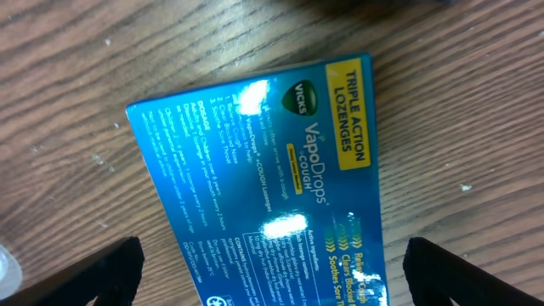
[request] Where along the depth axis is the spot at pixel (172, 72), counting from the camera?
A. 11.3 centimeters
B. 22.4 centimeters
[reply] A.
[request] Of the two, the spot at pixel (13, 174) and the spot at pixel (521, 14), which one is farther back?
A. the spot at pixel (521, 14)
B. the spot at pixel (13, 174)
[reply] B.
[request] Compare the depth of the spot at pixel (167, 103) and the spot at pixel (103, 190); which is closer to the camera?
A. the spot at pixel (167, 103)
B. the spot at pixel (103, 190)
[reply] A.
[request] closer one? the spot at pixel (302, 144) / the spot at pixel (97, 128)
A. the spot at pixel (97, 128)
B. the spot at pixel (302, 144)
[reply] B.
